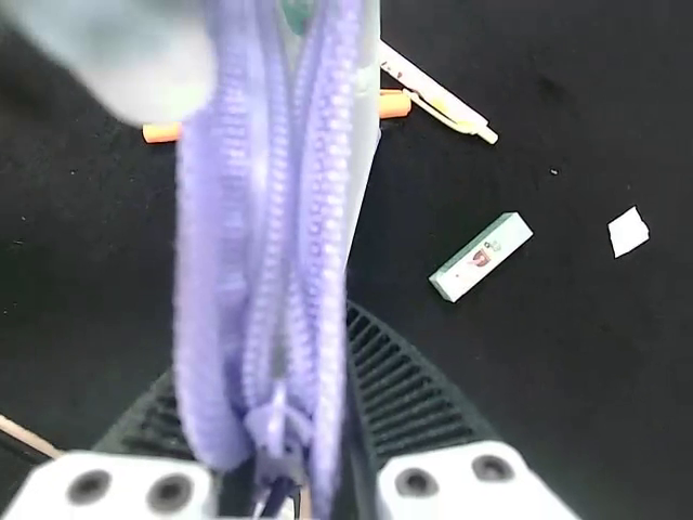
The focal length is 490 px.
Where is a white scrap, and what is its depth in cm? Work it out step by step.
Pixel: (628, 230)
Opposite edges: (611, 242), (643, 221)
Size in pixels = sqrt((643 - 611)^2 + (242 - 221)^2) = 38 px
True size: about 2.4 cm
Distance = focal length * true size / size in pixels = 490 * 2.4 / 38 = 30.9 cm
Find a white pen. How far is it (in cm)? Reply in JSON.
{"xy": [435, 98], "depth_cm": 27.5}
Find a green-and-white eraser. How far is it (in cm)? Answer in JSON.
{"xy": [482, 257], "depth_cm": 27.7}
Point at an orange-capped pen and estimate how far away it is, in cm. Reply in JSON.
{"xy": [389, 105], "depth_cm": 27.5}
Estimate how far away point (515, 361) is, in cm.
29.0
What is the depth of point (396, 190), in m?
0.281
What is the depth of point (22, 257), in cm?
26.5
